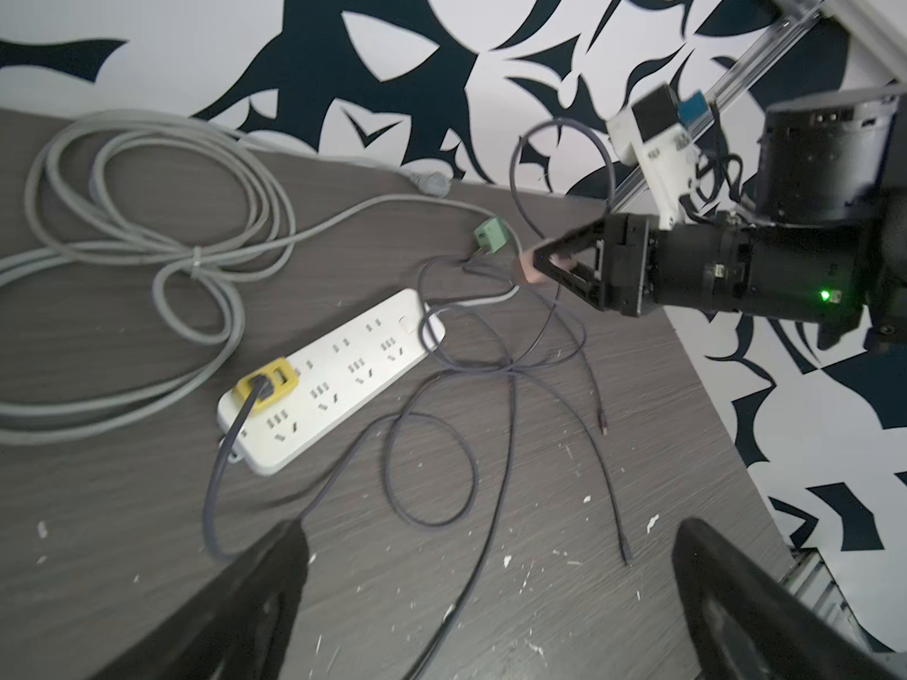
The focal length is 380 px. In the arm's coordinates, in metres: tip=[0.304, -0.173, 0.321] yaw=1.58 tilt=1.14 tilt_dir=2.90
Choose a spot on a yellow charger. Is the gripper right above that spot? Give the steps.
Yellow charger: pixel (280, 372)
Where the gripper would land: (311, 593)
Error right in the image ≈ -0.068 m
Error up in the image ≈ 0.137 m
Image right, in the arm's axes = (cos(yaw), sin(yaw)) = (cos(1.58), sin(1.58)) = (-0.009, 1.000)
Image up, in the arm's axes = (-sin(yaw), cos(yaw)) = (-1.000, -0.009)
Move = error right · image right + error up · image up = -0.068 · (-0.009, 1.000) + 0.137 · (-1.000, -0.009) = (-0.136, -0.069) m
Target = tip + move = (0.304, -0.173) + (-0.136, -0.069) = (0.168, -0.242) m
Distance to move = √((-0.136)² + (-0.069)²) = 0.153 m
Lined up (within 0.02 m)? 0.153 ≥ 0.02, so no
